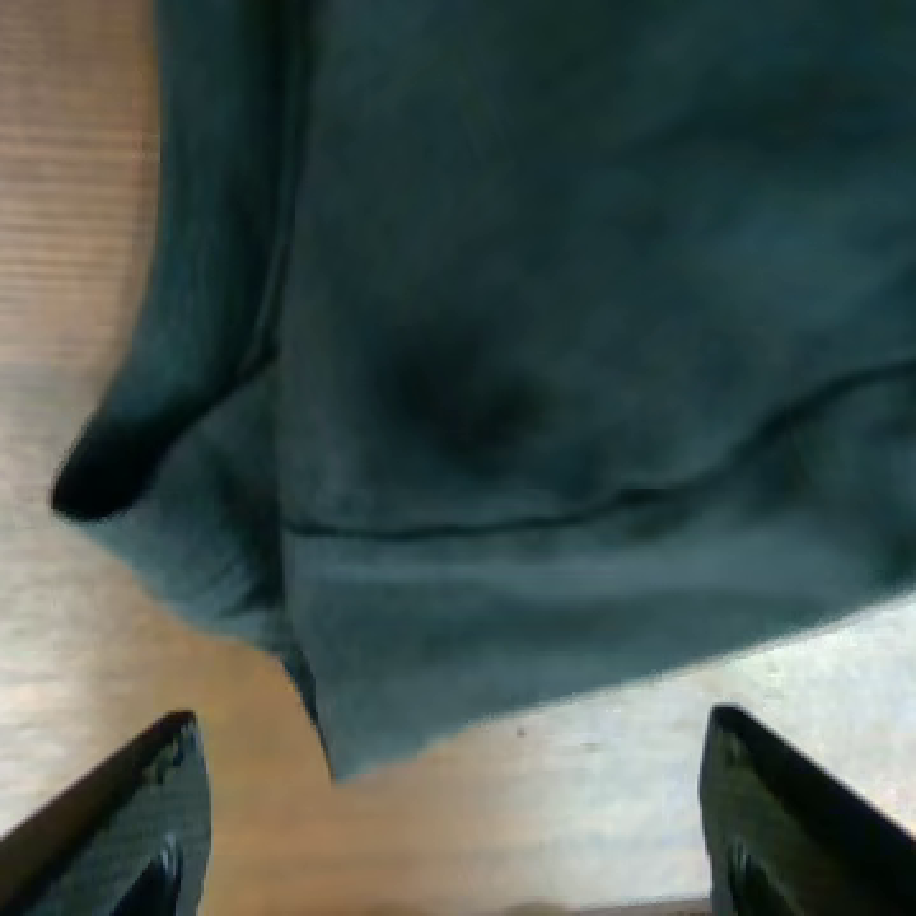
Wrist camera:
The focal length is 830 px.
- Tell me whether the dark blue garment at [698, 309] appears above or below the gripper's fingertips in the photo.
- above
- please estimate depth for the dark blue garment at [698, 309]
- ~12.4 centimetres
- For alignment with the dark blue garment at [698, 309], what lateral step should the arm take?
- 3.7 centimetres to the right
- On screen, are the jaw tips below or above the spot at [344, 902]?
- above
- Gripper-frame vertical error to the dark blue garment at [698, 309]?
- 3.8 centimetres up
